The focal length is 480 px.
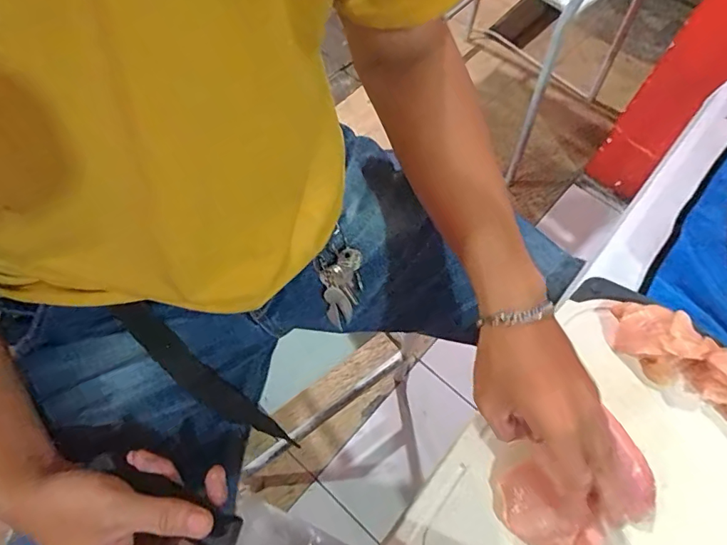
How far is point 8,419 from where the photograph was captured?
32.2 centimetres

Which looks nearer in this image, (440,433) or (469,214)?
(469,214)

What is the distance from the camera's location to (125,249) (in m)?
0.311

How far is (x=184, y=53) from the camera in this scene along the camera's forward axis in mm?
222

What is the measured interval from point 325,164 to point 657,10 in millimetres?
2077

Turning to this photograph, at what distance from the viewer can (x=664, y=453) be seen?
1.333ft

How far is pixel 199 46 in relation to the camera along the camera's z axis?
0.225m

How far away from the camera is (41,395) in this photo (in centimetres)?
36.6

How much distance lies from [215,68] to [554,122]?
120.9cm

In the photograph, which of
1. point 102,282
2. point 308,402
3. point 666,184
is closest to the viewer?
point 102,282

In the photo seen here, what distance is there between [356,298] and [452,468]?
176 mm

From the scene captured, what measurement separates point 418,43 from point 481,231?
0.146m

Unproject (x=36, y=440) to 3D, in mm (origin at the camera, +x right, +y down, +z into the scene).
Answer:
(-229, 118, 324)

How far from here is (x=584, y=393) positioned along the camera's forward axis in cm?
33.9

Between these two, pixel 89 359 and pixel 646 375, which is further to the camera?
pixel 646 375

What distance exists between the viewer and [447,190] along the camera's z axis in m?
0.369

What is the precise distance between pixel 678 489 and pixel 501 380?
183 millimetres

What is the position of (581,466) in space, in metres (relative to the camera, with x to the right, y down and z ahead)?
(0.146, 0.131, 0.328)

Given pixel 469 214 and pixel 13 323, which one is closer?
pixel 469 214

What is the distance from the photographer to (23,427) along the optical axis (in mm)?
325

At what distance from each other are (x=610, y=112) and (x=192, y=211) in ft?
4.257

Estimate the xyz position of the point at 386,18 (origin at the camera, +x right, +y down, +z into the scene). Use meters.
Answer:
(0.014, -0.159, 0.303)

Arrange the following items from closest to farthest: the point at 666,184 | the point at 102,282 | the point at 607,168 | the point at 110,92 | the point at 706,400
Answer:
the point at 110,92
the point at 102,282
the point at 706,400
the point at 666,184
the point at 607,168
